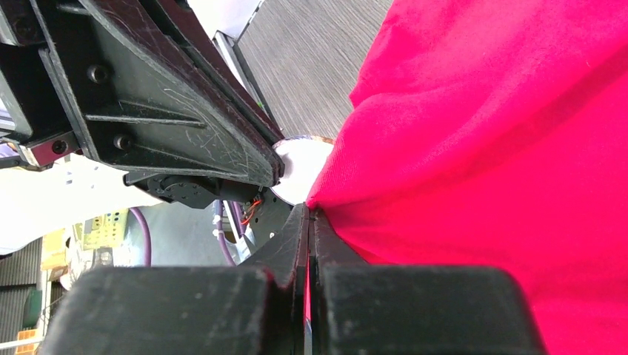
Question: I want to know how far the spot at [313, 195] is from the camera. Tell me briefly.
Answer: From where the picture was taken, the spot at [313, 195] is about 5.3in away.

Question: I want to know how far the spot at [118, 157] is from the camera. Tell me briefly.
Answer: From where the picture was taken, the spot at [118, 157] is about 5.6in away.

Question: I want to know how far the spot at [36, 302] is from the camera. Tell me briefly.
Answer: From where the picture was taken, the spot at [36, 302] is about 122.7in away.

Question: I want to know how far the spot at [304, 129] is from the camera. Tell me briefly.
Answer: From where the picture was taken, the spot at [304, 129] is about 14.7in away.

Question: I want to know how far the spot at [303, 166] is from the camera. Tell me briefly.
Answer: From where the picture was taken, the spot at [303, 166] is about 5.3in away.

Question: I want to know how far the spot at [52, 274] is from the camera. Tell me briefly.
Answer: From where the picture was taken, the spot at [52, 274] is about 107.0in away.

